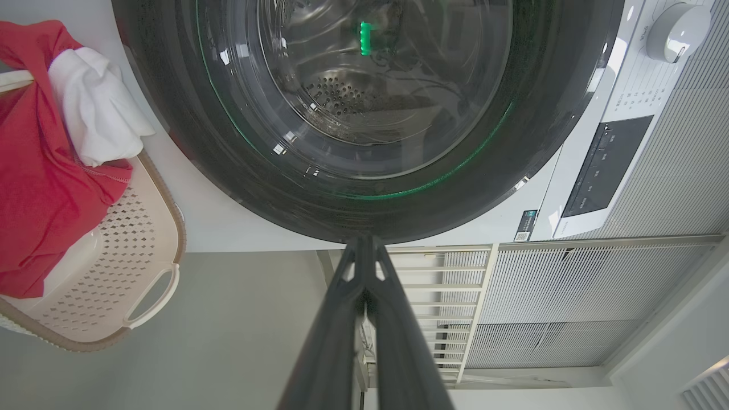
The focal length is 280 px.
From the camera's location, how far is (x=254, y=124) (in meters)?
0.371

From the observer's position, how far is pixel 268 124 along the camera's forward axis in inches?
15.06

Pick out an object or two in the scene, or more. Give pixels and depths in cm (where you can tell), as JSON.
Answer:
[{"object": "knob", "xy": [678, 25]}, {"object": "cream basket", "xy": [131, 245], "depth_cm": 45.4}, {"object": "control panel", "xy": [603, 165]}]

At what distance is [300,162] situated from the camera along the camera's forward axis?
16.00 inches

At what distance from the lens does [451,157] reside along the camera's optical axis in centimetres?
38.3

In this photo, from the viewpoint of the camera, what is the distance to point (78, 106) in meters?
0.284

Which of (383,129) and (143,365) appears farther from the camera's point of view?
(143,365)

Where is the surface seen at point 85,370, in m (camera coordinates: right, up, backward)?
(-0.466, -0.255, -0.433)

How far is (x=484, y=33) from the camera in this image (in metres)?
0.307

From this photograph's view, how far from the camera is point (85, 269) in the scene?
42.8 centimetres

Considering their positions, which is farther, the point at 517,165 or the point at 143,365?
the point at 143,365

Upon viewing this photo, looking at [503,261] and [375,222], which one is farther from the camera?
[503,261]

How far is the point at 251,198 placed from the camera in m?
0.394

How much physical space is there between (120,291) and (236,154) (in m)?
0.287

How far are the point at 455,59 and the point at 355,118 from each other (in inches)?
5.83

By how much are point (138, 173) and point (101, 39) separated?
179mm

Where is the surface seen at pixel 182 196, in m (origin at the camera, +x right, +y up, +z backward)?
(-0.299, 0.035, -0.449)

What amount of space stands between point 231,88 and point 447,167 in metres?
0.297
